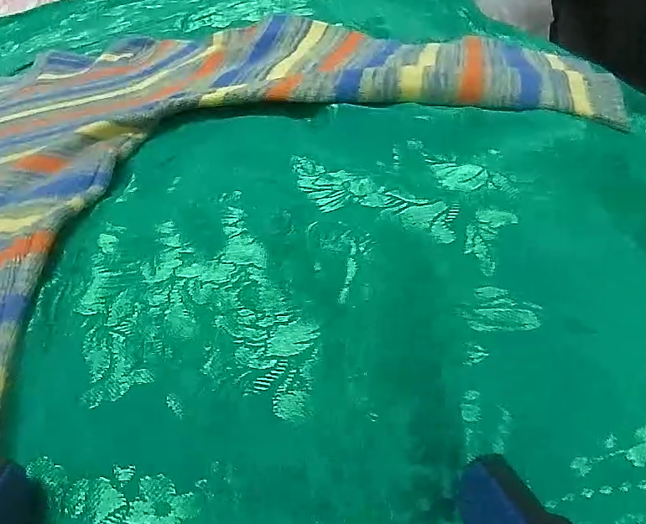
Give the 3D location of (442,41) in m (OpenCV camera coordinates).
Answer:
(0.085, -0.150, 0.319)

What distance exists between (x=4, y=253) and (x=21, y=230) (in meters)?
0.013

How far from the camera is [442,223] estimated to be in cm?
16.3

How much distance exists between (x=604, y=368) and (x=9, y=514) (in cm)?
14.4

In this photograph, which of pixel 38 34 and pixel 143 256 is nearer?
pixel 143 256

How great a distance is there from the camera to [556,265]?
147 millimetres

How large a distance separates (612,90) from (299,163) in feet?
0.611

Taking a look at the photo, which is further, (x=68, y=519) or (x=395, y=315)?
(x=395, y=315)

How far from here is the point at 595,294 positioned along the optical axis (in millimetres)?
138

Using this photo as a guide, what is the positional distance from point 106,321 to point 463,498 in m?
0.101

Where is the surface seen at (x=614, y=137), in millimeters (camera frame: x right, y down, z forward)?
(137, -60, 205)

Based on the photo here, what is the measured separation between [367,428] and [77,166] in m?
0.162

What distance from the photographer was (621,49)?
1.361 metres

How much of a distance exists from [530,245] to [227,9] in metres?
0.390

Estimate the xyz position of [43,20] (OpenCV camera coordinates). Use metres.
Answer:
(-0.426, -0.403, 0.665)

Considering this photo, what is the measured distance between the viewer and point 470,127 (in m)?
0.212

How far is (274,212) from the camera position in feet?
0.551

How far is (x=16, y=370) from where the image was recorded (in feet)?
0.376

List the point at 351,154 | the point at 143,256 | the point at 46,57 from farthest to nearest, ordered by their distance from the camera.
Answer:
1. the point at 46,57
2. the point at 351,154
3. the point at 143,256

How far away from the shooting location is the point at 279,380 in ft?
0.385

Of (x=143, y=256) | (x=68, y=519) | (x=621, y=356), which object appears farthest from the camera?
(x=143, y=256)

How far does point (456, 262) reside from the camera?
0.149m

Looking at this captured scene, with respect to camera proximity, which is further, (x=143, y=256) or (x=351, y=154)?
(x=351, y=154)
